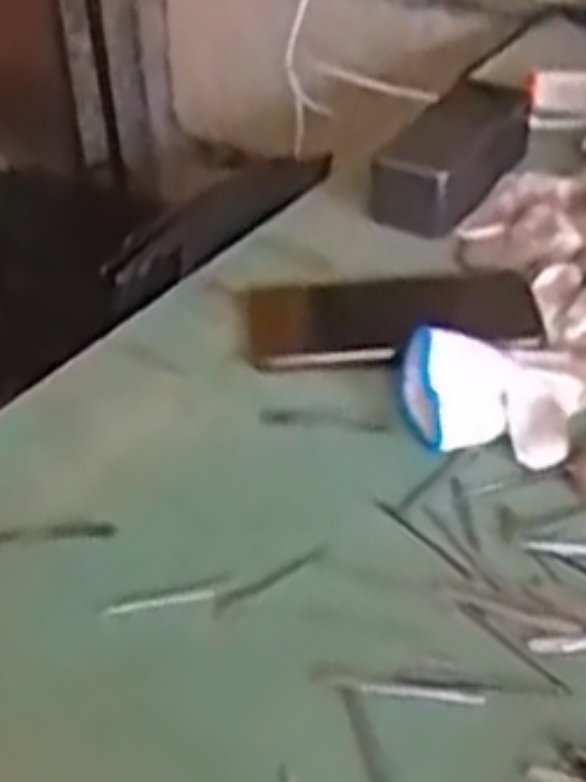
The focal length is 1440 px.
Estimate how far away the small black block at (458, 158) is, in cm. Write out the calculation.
Endpoints: (380, 222), (520, 88)
Real size ≈ 12.5 cm
Apparent size = √((520 − 380)² + (222 − 88)²) = 194 px
Distance = focal length × real size ÷ apparent size = 1440 × 12.5 ÷ 194 = 92.8 cm
